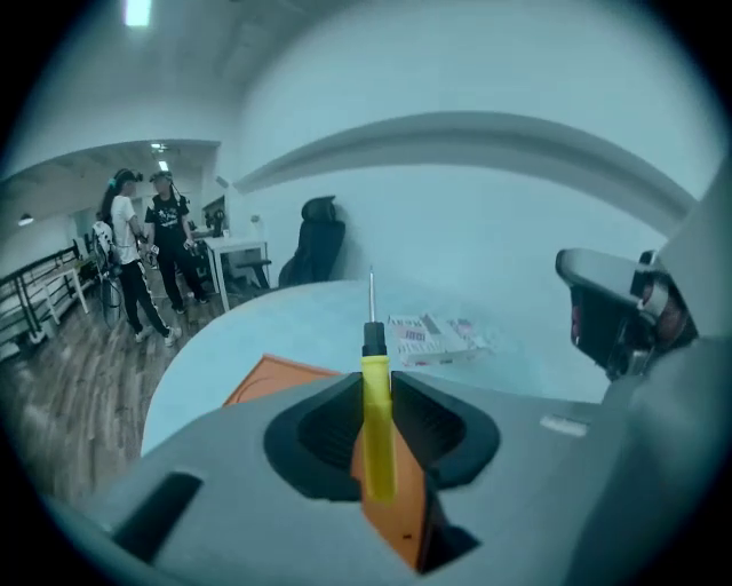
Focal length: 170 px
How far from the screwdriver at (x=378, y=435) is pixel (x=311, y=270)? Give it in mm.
993
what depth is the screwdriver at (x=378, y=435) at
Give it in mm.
100
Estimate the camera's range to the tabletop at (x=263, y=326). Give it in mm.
443
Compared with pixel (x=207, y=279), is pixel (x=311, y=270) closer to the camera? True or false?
True
